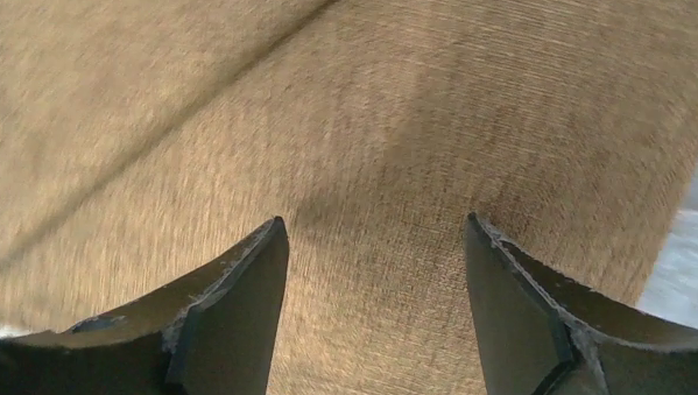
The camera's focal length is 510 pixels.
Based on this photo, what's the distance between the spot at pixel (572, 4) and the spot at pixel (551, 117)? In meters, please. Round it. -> approx 0.03 m
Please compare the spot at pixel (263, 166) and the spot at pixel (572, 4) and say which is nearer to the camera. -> Closer: the spot at pixel (572, 4)
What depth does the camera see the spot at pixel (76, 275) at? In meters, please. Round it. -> It's 0.19 m away.
